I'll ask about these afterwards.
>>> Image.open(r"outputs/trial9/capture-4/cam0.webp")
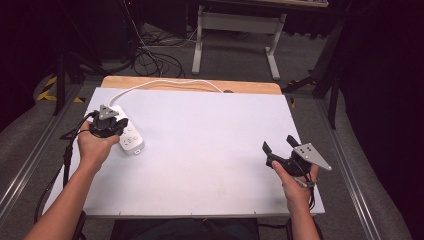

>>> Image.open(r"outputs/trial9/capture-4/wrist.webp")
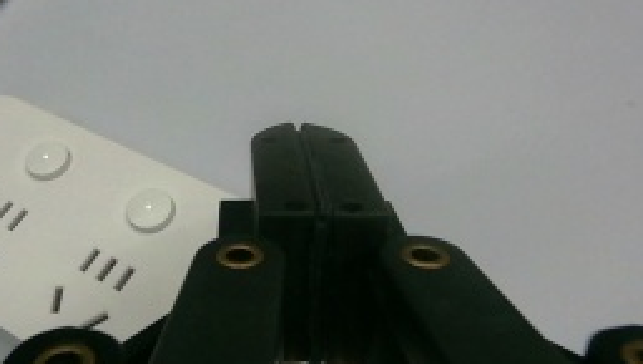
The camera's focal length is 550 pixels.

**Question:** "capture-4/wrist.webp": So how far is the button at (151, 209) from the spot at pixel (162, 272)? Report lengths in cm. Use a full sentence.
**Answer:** The Euclidean distance from the button at (151, 209) to the spot at pixel (162, 272) measures 2.1 cm.

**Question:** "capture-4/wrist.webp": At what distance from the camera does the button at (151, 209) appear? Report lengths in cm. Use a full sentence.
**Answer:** The range from the camera to the button at (151, 209) is 16.1 cm.

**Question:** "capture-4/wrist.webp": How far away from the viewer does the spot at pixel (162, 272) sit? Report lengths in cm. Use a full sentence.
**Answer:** Along the camera's viewing axis, the spot at pixel (162, 272) is 15.1 cm out.

